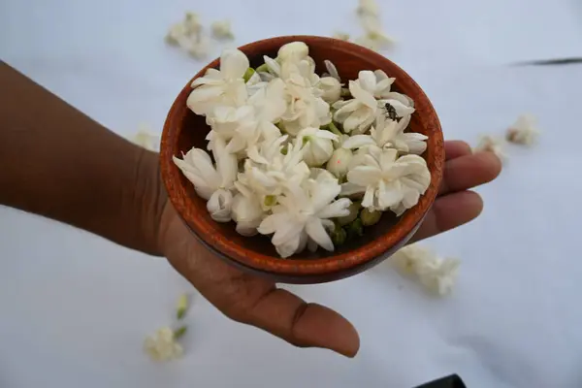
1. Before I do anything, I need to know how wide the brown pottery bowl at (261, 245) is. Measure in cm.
11.7 centimeters
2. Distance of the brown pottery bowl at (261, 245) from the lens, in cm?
41.1 centimeters
